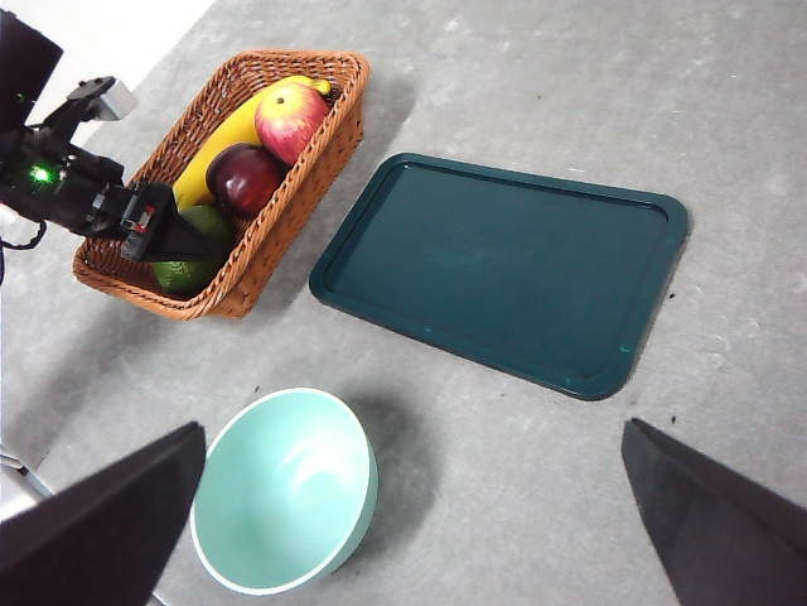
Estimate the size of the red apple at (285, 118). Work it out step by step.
Physical size: about 6.9 cm
Opposite edges: (266, 148), (309, 85)
Apparent size = sqrt((309 - 266)^2 + (148 - 85)^2) = 76 px
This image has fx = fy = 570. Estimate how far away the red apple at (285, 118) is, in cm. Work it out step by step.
Depth = focal length * physical size / apparent size = 570 * 6.9 / 76 = 51.8 cm
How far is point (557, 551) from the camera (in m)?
0.323
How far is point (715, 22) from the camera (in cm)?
48.3
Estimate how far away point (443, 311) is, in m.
0.426
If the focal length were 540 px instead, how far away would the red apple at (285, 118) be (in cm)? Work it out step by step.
Depth = focal length * physical size / apparent size = 540 * 6.9 / 76 = 49.0 cm
